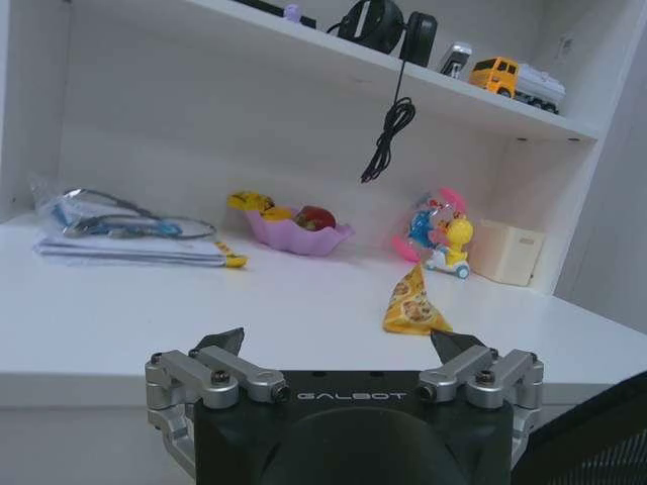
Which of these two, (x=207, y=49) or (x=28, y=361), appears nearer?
(x=28, y=361)

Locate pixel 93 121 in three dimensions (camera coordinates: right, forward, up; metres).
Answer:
(-0.398, 0.691, 0.218)

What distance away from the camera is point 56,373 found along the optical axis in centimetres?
24.2

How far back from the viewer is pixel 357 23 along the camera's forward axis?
0.618m

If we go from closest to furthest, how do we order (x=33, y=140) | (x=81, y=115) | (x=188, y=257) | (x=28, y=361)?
(x=28, y=361)
(x=188, y=257)
(x=33, y=140)
(x=81, y=115)

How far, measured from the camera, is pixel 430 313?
1.418ft

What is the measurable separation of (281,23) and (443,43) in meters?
0.477

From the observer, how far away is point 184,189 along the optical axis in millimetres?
765

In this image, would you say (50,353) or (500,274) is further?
(500,274)

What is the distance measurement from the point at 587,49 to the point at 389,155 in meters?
0.538

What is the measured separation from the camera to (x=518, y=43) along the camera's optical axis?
2.996 ft

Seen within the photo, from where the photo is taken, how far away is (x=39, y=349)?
25.9cm

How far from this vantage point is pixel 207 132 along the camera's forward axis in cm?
75.3

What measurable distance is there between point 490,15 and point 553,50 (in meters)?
0.161

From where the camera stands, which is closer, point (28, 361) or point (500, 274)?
point (28, 361)

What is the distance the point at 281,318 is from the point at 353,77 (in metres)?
0.479

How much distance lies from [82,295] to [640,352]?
2.321 ft

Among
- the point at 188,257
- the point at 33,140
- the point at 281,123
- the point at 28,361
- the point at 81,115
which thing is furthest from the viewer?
the point at 281,123

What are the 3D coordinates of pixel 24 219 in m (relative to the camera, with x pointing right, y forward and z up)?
(-0.402, 0.534, 0.035)

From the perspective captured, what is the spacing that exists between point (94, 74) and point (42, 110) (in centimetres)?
13.6

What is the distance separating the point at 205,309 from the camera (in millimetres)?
380

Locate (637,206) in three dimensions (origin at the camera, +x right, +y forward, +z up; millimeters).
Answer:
(796, 977, 97)

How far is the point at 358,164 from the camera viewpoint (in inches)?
33.99
